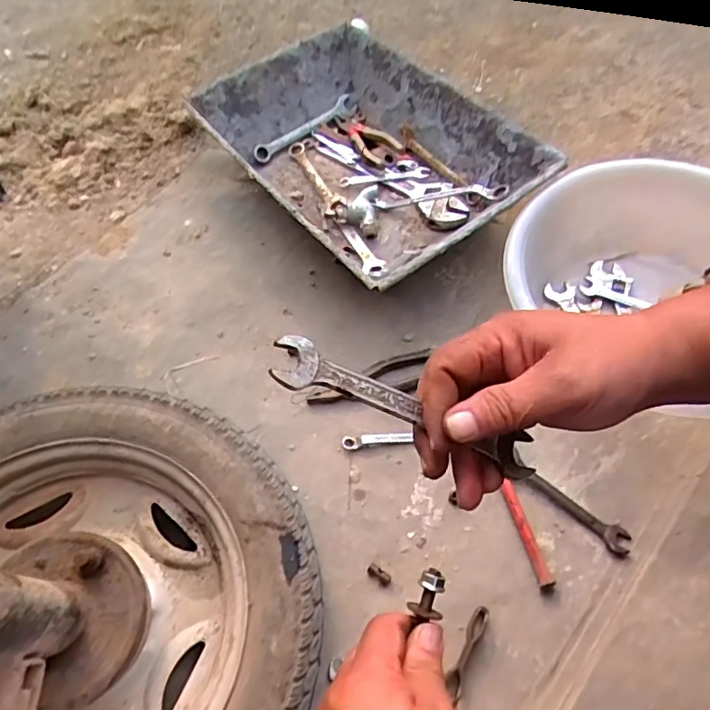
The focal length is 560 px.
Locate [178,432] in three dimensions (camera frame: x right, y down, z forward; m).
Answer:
(-0.174, 0.076, 0.556)

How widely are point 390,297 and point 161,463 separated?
0.356 m

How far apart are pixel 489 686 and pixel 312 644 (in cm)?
17.9

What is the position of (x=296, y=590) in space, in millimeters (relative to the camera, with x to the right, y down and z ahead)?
(-52, 209, 500)

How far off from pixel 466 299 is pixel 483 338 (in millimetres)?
488

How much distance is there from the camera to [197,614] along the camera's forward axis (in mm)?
538

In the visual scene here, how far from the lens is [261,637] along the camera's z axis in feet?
1.573

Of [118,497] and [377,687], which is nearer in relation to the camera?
[377,687]

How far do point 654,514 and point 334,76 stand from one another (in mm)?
816

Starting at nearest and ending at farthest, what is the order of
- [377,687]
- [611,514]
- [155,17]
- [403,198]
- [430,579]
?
[377,687] → [430,579] → [611,514] → [403,198] → [155,17]

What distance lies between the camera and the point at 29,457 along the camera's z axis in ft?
1.807

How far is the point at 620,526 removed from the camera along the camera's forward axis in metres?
0.599

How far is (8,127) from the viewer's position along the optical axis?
101.5cm

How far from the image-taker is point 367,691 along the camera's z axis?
0.893ft

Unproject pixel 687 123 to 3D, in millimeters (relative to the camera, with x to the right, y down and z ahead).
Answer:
(488, -338, 825)

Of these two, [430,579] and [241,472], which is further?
[241,472]

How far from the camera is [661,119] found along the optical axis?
2.706 feet

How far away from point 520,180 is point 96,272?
60.4cm

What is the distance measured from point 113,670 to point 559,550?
432mm

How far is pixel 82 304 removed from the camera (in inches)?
31.13

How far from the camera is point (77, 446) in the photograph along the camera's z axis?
555mm

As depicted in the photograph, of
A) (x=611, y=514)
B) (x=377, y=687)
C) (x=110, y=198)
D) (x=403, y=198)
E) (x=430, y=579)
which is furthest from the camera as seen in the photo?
(x=110, y=198)

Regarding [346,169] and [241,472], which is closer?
[241,472]
